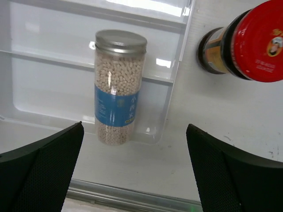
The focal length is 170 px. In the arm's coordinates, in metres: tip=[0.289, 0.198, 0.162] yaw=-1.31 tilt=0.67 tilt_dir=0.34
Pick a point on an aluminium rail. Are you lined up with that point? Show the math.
Aluminium rail: pixel (132, 196)
Going straight down, the gripper lands at: (143, 99)
Offset right in the image ~ -0.020 m
Offset up in the image ~ -0.201 m
Image right, in the arm's axes = (cos(yaw), sin(yaw)) = (cos(-1.31), sin(-1.31)) = (0.258, -0.966)
Image up, in the arm's axes = (-sin(yaw), cos(yaw)) = (0.966, 0.258)
Move = offset right * image right + offset up * image up = -0.020 * (0.258, -0.966) + (-0.201) * (0.966, 0.258) = (-0.199, -0.033) m
New position = tip + move = (0.289, 0.198) + (-0.199, -0.033) = (0.090, 0.165) m
Length of the move = sqrt((-0.199)**2 + (-0.033)**2) = 0.202 m
Lined up (within 0.02 m)? 0.202 >= 0.02, so no
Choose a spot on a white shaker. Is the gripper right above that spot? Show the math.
White shaker: pixel (118, 88)
Going straight down, the gripper lands at: (143, 99)
Offset right in the image ~ -0.024 m
Offset up in the image ~ 0.028 m
Image right, in the arm's axes = (cos(yaw), sin(yaw)) = (cos(-1.31), sin(-1.31)) = (0.258, -0.966)
Image up, in the arm's axes = (-sin(yaw), cos(yaw)) = (0.966, 0.258)
Move = offset right * image right + offset up * image up = -0.024 * (0.258, -0.966) + 0.028 * (0.966, 0.258) = (0.021, 0.030) m
New position = tip + move = (0.289, 0.198) + (0.021, 0.030) = (0.310, 0.228) m
Length of the move = sqrt(0.021**2 + 0.030**2) = 0.037 m
Lined up (within 0.02 m)? 0.037 >= 0.02, so no
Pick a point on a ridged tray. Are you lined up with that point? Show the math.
Ridged tray: pixel (53, 92)
Going straight down, the gripper lands at: (143, 99)
Offset right in the image ~ -0.153 m
Offset up in the image ~ 0.011 m
Image right, in the arm's axes = (cos(yaw), sin(yaw)) = (cos(-1.31), sin(-1.31)) = (0.258, -0.966)
Image up, in the arm's axes = (-sin(yaw), cos(yaw)) = (0.966, 0.258)
Move = offset right * image right + offset up * image up = -0.153 * (0.258, -0.966) + 0.011 * (0.966, 0.258) = (-0.029, 0.151) m
New position = tip + move = (0.289, 0.198) + (-0.029, 0.151) = (0.260, 0.349) m
Length of the move = sqrt((-0.029)**2 + 0.151**2) = 0.154 m
Lined up (within 0.02 m)? 0.154 >= 0.02, so no
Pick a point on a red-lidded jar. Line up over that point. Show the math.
Red-lidded jar: pixel (252, 42)
Going straight down, the gripper lands at: (143, 99)
Offset right in the image ~ 0.097 m
Offset up in the image ~ 0.072 m
Image right, in the arm's axes = (cos(yaw), sin(yaw)) = (cos(-1.31), sin(-1.31)) = (0.258, -0.966)
Image up, in the arm's axes = (-sin(yaw), cos(yaw)) = (0.966, 0.258)
Move = offset right * image right + offset up * image up = 0.097 * (0.258, -0.966) + 0.072 * (0.966, 0.258) = (0.095, -0.075) m
New position = tip + move = (0.289, 0.198) + (0.095, -0.075) = (0.384, 0.123) m
Length of the move = sqrt(0.095**2 + (-0.075)**2) = 0.121 m
Already lined up (within 0.02 m)? 0.121 >= 0.02, so no
